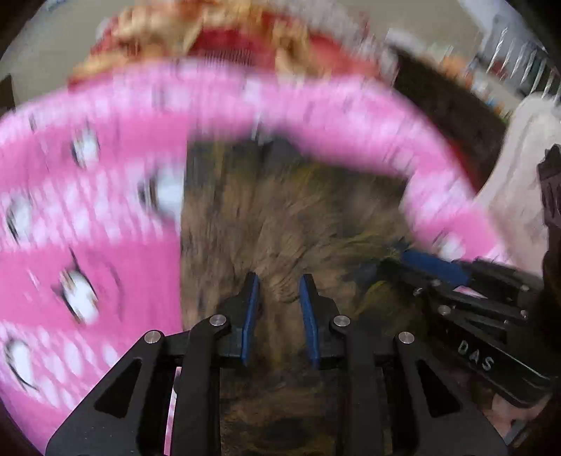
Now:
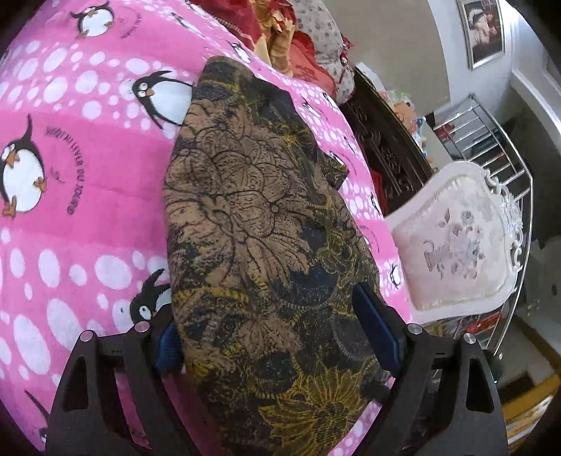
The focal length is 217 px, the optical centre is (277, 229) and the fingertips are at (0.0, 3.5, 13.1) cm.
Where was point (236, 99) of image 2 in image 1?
[222, 172]
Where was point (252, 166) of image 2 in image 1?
[263, 230]
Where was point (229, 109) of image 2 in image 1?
[219, 184]
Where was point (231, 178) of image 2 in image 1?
[241, 254]
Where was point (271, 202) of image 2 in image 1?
[294, 258]
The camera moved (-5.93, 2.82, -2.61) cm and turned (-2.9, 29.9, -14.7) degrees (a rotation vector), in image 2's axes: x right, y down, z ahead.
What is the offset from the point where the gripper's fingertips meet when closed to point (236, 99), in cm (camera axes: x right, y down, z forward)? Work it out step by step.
In image 1: (222, 172)
Lens distortion: large, but it mostly cancels out here
Without the rotation = (222, 172) rotated by (2.9, -29.9, 14.7) degrees = (93, 105)
Disparity in x = 93 − 236 = -143 px
Pixels from centre = 93 − 277 = -184 px
Depth = (focal length × move right − pixels from centre × move ahead) / disparity = (217 × (-5.93) − (-184) × (-2.61)) / (-143) = (-1286.81 − 480.24) / (-143) = -1767.05 / (-143) = 12.4 cm
Right of the camera ≈ -2.8 cm
Down from the camera ≈ -8.7 cm
From the fingertips = (right, down, depth) − fingertips = (-2.8, -8.7, 12.4) − (0.0, 3.5, 13.1) = (-2.8, -12.2, -0.7) cm
Would closing now pinch that exact spot? no
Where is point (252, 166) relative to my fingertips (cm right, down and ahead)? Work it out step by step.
In image 1: (263, 230)
Lens distortion: small
Without the rotation = (263, 230) rotated by (2.9, -29.9, 14.7) degrees = (136, 197)
Disparity in x = 136 − 252 = -116 px
Pixels from centre = 136 − 277 = -141 px
Depth = (focal length × move right − pixels from centre × move ahead) / disparity = (217 × (-5.93) − (-141) × (-2.61)) / (-116) = (-1286.81 − 368.01) / (-116) = -1654.82 / (-116) = 14.3 cm
Right of the camera ≈ -1.7 cm
Down from the camera ≈ -4.4 cm
From the fingertips = (right, down, depth) − fingertips = (-1.7, -4.4, 14.3) − (0.0, 3.5, 13.1) = (-1.7, -7.9, 1.2) cm
Would closing now pinch that exact spot? no
